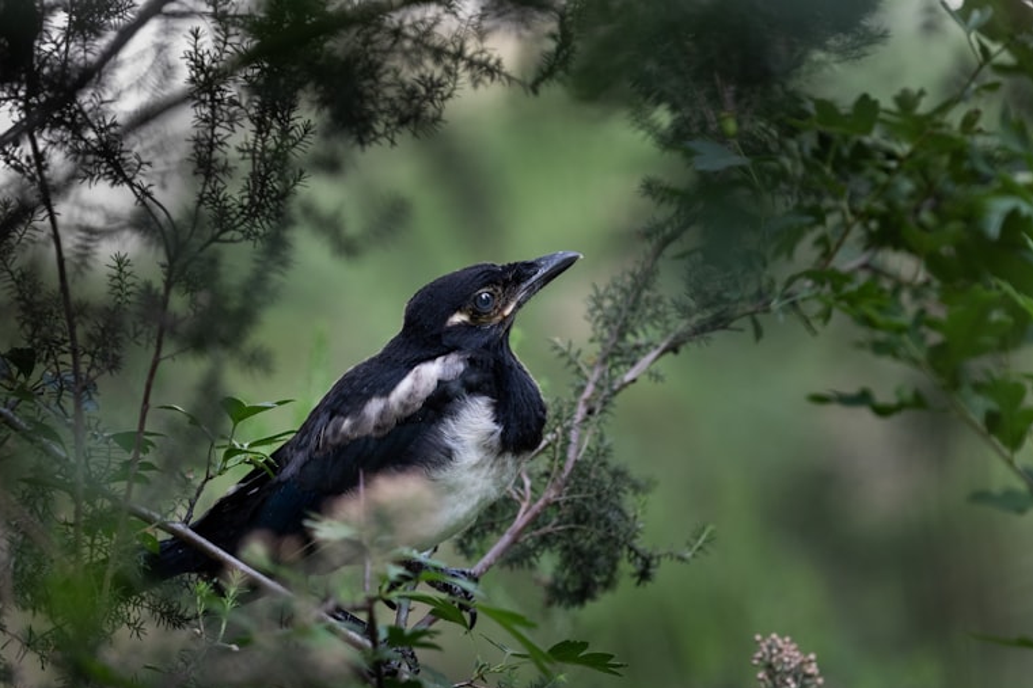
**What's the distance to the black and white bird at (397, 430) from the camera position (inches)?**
34.3 inches

